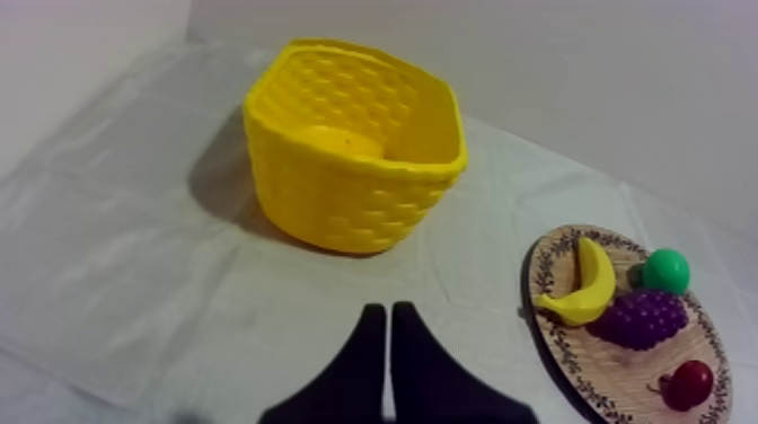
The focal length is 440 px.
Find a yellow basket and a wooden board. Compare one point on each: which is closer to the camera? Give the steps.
Yellow basket: at (353, 126), depth ≈ 52.6 cm
Wooden board: at (609, 371), depth ≈ 35.2 cm
Comparison: 35.2 < 52.6
Closer to the camera: wooden board
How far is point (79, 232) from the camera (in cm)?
32.0
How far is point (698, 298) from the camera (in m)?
0.488
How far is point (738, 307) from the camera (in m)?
0.494
